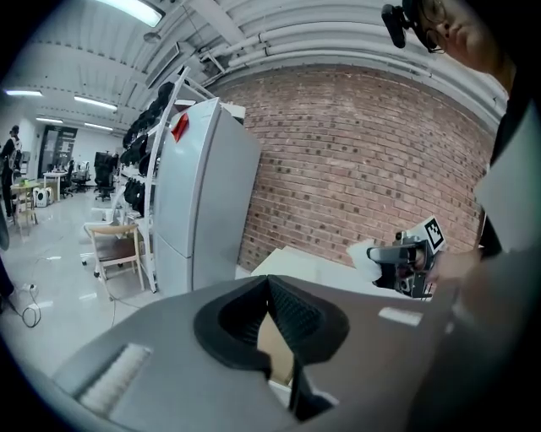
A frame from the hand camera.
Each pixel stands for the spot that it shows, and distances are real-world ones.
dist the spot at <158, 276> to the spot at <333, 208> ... 154.4 centimetres.
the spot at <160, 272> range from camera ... 80.5 centimetres.
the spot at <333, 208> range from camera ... 86.2 centimetres.
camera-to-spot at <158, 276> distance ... 83.8 centimetres.
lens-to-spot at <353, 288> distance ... 59.4 centimetres.
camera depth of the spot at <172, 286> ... 72.2 centimetres.
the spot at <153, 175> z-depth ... 76.7 centimetres.
